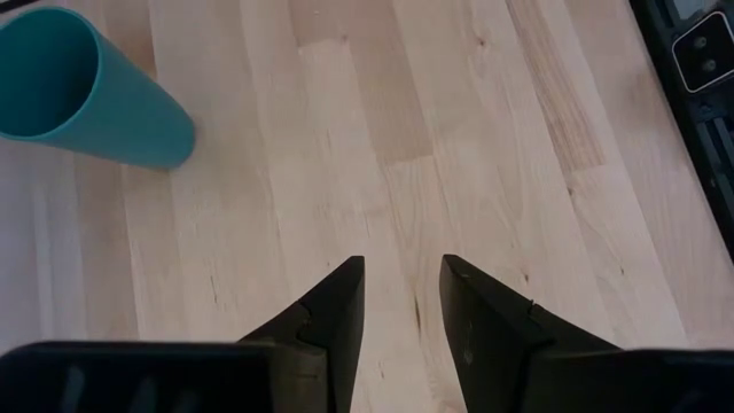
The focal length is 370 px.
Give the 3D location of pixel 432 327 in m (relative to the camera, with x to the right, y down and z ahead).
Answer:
(0.048, 0.090, 0.286)

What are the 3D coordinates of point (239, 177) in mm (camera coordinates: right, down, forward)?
(-116, -29, 327)

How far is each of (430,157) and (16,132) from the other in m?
0.282

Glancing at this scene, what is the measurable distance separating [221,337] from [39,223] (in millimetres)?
214

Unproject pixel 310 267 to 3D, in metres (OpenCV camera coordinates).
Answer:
(-0.049, 0.047, 0.306)

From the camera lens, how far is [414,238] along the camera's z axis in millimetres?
298

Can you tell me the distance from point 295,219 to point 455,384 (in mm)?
181

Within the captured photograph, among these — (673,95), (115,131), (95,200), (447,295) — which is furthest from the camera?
(95,200)

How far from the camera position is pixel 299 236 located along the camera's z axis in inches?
12.24

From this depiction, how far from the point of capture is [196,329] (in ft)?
1.018

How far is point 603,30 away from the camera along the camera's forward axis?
0.306 metres

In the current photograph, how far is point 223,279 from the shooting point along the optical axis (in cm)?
31.4

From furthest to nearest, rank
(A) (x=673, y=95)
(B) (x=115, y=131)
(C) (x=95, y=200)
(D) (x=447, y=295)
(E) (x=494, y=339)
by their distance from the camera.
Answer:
(C) (x=95, y=200)
(A) (x=673, y=95)
(B) (x=115, y=131)
(D) (x=447, y=295)
(E) (x=494, y=339)

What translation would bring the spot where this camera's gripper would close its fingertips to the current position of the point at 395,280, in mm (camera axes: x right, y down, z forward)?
(10, 36, 185)

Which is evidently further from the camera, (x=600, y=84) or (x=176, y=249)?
(x=176, y=249)

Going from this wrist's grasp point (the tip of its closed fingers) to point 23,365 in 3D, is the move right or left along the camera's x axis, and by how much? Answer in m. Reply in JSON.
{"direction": "left", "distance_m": 0.043}

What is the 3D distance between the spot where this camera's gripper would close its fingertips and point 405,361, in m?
0.201

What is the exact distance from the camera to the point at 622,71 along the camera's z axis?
298 mm

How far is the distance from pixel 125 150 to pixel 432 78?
246mm

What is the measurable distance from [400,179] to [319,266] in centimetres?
9.8

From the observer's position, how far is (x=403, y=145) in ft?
1.023

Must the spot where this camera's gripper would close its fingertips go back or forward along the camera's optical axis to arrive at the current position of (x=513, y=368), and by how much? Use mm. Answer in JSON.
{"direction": "back", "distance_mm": 47}

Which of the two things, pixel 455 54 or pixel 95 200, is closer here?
pixel 455 54

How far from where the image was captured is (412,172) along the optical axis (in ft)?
1.007

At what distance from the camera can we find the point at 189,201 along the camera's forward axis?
0.329m

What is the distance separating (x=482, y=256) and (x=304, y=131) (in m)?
0.183

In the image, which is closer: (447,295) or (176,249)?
(447,295)
